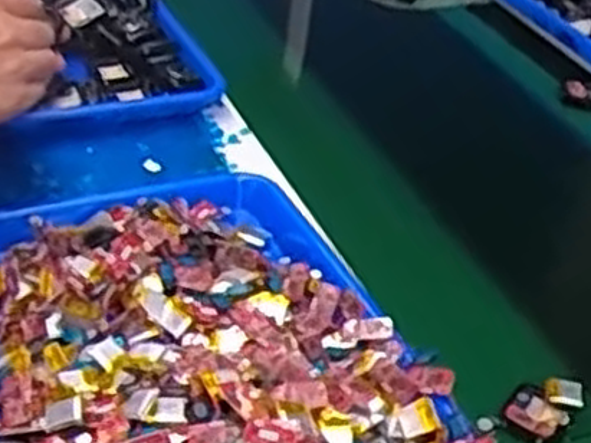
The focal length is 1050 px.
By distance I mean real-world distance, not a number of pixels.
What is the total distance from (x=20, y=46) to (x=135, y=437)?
0.283 meters

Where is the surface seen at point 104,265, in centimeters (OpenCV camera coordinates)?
(-11.6, 2.7, 63.9)

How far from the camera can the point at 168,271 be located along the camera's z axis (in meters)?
0.666

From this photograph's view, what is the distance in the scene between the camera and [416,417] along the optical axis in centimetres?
56.2

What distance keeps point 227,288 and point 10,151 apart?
260mm

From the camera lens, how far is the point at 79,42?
94.7 cm

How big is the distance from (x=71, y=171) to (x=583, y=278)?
108.0cm

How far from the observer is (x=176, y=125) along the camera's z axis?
877mm

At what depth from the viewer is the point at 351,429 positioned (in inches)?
21.51

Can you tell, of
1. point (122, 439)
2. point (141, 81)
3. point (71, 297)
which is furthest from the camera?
point (141, 81)

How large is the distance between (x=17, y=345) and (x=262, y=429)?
17.0 centimetres

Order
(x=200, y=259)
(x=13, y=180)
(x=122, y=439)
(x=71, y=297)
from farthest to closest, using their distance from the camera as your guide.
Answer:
1. (x=13, y=180)
2. (x=200, y=259)
3. (x=71, y=297)
4. (x=122, y=439)

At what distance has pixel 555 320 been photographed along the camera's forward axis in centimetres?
167.7

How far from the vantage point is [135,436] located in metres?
0.509

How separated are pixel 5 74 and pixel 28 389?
0.206 metres

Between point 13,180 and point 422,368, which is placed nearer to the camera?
point 422,368

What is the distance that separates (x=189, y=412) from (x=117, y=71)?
1.560 ft

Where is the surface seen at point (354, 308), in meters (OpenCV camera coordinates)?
(0.036, 0.054, 0.645)

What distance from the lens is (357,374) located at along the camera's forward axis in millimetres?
584

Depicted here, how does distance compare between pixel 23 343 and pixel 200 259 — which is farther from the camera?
pixel 200 259

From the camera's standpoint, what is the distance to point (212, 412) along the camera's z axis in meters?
0.525

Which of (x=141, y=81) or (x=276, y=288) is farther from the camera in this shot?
(x=141, y=81)

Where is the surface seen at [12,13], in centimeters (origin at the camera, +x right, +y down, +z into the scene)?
(-17.7, -13.0, 66.4)
